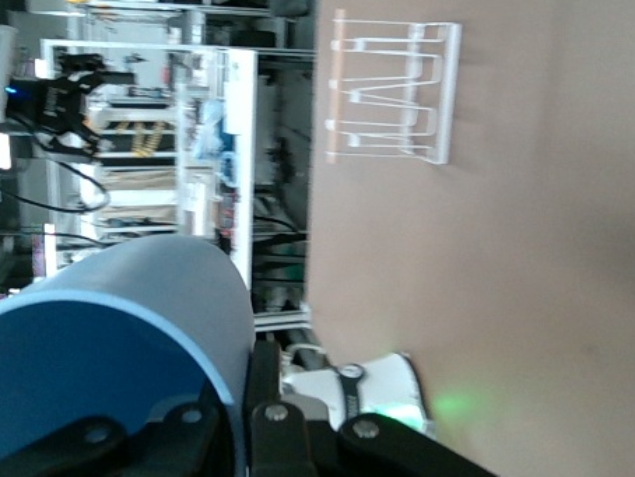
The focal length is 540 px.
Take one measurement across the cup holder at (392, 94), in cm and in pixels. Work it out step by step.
Actual size ~ 21.2 cm
Edge pixels: (329, 85), (454, 98)
Size in the image = sqrt((454 - 329)**2 + (98 - 85)**2) = 126 px
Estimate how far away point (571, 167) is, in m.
0.634
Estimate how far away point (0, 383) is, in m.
0.152
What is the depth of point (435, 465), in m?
0.097
